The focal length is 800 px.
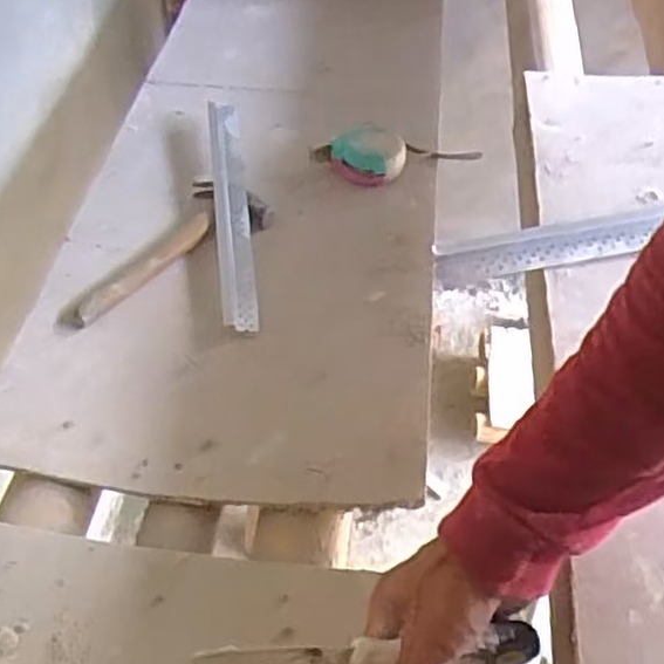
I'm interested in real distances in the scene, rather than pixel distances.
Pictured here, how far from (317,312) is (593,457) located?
0.49m

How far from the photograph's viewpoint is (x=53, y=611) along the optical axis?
63.7 centimetres

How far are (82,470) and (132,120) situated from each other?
550mm

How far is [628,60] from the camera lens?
2094 millimetres

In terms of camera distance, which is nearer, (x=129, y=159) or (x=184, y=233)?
(x=184, y=233)

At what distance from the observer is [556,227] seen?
2.140 ft

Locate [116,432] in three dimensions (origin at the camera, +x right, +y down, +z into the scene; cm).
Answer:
(-20.4, 9.5, 75.1)

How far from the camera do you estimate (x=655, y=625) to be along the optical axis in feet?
1.48

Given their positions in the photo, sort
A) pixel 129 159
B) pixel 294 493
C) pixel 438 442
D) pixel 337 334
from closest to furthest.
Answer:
pixel 294 493
pixel 337 334
pixel 129 159
pixel 438 442

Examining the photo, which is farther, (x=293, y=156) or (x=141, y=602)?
(x=293, y=156)

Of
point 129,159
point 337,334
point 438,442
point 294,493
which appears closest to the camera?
point 294,493

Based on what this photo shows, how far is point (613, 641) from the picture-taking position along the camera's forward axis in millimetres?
448

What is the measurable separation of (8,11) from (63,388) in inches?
28.52

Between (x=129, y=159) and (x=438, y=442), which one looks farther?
(x=438, y=442)

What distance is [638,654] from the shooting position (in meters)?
0.44

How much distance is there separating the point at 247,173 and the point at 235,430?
0.38 m

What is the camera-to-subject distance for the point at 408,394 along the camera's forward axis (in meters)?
0.79

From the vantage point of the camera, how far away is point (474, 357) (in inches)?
110.81

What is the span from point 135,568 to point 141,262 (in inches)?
13.83

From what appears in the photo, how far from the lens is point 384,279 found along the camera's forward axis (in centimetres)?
90.4

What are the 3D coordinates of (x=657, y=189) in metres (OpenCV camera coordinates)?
(0.276, -0.122, 0.696)

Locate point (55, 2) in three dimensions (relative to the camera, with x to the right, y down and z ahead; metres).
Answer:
(-0.471, -0.561, 1.320)

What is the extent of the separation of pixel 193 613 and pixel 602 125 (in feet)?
1.85
